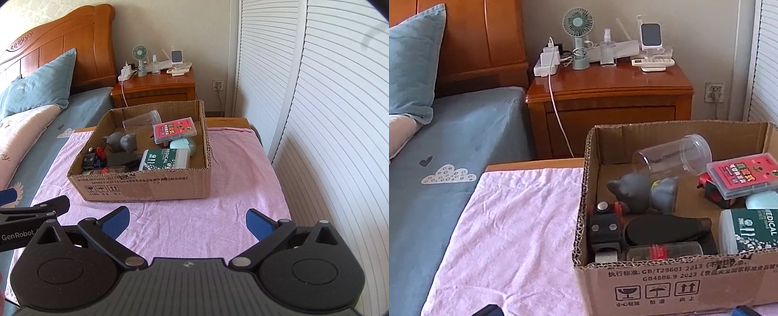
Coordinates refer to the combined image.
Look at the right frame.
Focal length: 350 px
From where this photo was taken, how far away is the bed at 389,202 in cm? Roughly is fine. Digits only.
63

Which one is closer to the lens, the wooden nightstand at 613,95 or the black-and-red toy at 605,223, in this image?
black-and-red toy

Which is at a greater distance from the camera, the red card case at 748,177 or the open cardboard box at 710,286?
red card case

Estimate, in the real 3D scene, the distance from the red card case at 748,177 to point 624,18. [cm] Roughly is fine. Digits only.
102

Depth of the pink cloth at 529,286 from the viewer in cm? Roughly is fine. Digits only.
32

